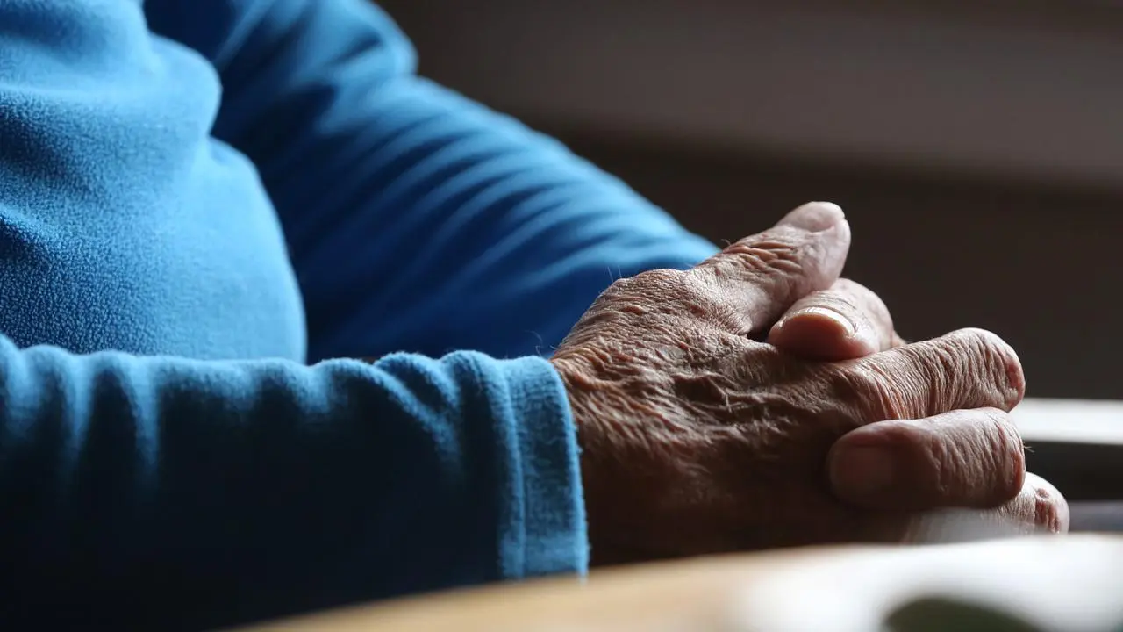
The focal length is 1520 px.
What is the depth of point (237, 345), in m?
0.642
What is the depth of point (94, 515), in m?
0.456
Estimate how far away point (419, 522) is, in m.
0.472
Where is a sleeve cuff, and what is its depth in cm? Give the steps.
Pixel: (534, 469)
Edge pixels: (519, 359), (550, 572)
Apparent size = √((550 − 519)² + (572 − 359)²) = 215 px
True size ≈ 6.8 cm
Depth = focal length × true size ÷ apparent size = 1520 × 6.8 ÷ 215 = 48.1 cm
